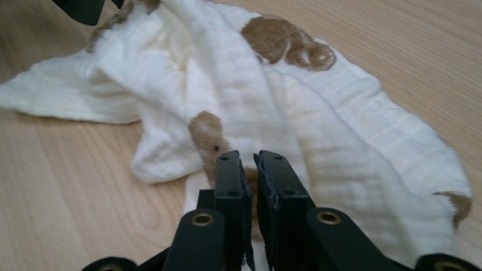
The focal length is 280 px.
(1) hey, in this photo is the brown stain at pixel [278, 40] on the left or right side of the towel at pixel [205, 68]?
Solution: Right
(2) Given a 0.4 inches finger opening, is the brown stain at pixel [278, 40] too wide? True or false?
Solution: True
